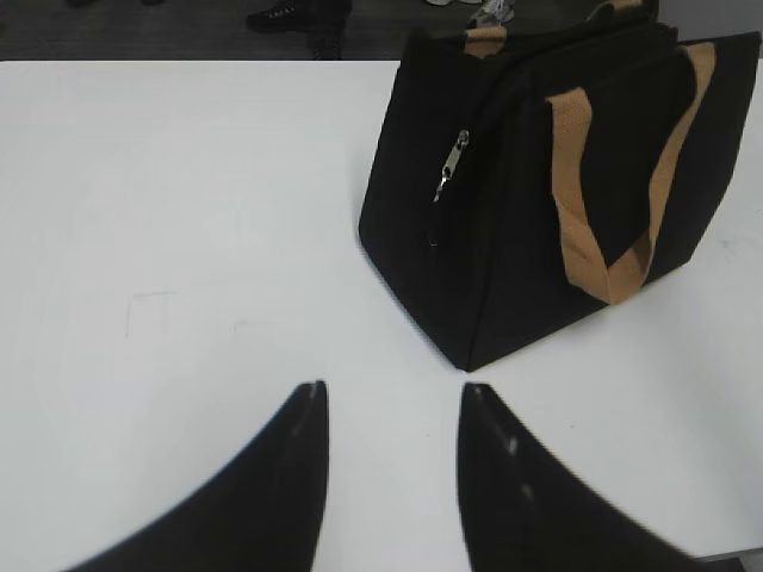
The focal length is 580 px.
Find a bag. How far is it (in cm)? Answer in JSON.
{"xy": [552, 172], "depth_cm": 30.5}
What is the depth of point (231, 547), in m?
0.066
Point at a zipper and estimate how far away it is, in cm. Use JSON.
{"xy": [451, 163], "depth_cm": 32.3}
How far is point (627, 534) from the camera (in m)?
0.069
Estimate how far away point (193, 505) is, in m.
0.075
